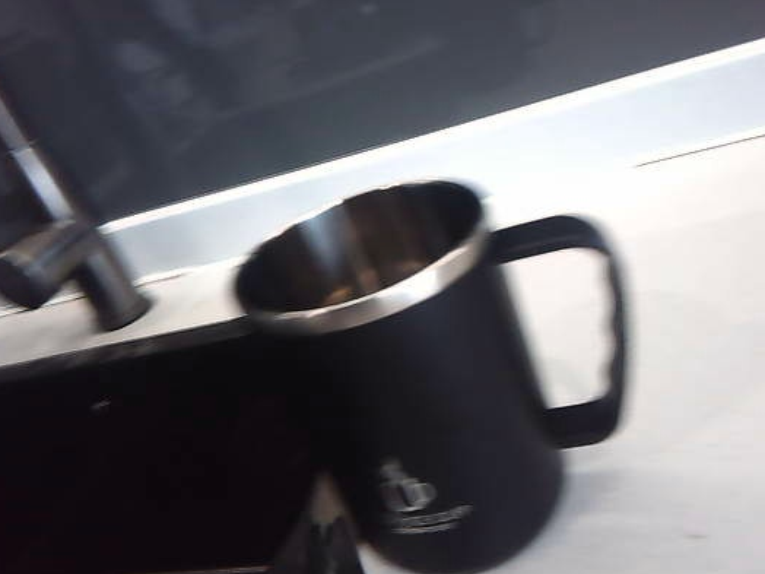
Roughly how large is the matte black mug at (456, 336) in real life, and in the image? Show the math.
Real span ≈ 12.0 cm
Opposite edges: (380, 191), (550, 514)
Span in pixels = √((550 - 380)² + (514 - 191)²) = 365 px
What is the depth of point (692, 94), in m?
0.421
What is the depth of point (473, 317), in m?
0.179
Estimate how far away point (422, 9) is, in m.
0.440
